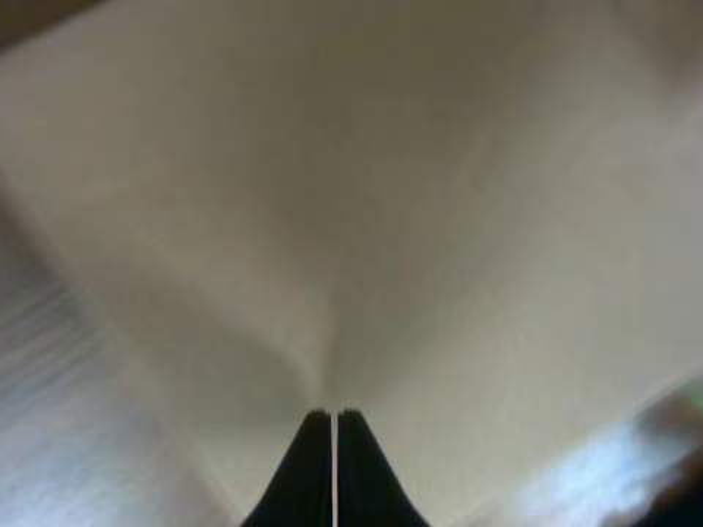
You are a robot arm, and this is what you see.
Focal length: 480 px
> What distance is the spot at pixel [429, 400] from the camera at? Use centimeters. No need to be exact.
27 cm.
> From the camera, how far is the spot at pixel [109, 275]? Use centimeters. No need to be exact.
I'd estimate 20 cm.
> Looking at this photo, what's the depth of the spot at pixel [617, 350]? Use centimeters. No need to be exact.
30 cm.
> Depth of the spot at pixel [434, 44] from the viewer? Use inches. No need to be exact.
The camera is 8 in from the spot at pixel [434, 44].
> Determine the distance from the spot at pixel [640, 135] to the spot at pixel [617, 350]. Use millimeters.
130 mm or so.
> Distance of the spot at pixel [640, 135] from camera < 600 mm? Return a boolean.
true
